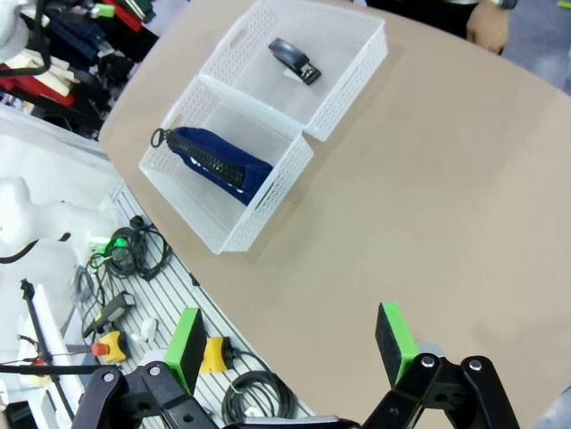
From the viewpoint of this photo, the surface at (77, 124) is 220.6cm away.
As for the surface at (161, 240) and the black stapler at (294, 61), the farther away is the surface at (161, 240).
Relative to the camera, the surface at (46, 339) sits at a depth of 89.4cm.
The distance from the surface at (55, 273) to the black stapler at (294, 61) is 225.4cm.
The z-distance from the camera to the surface at (80, 104) is 202.5cm.
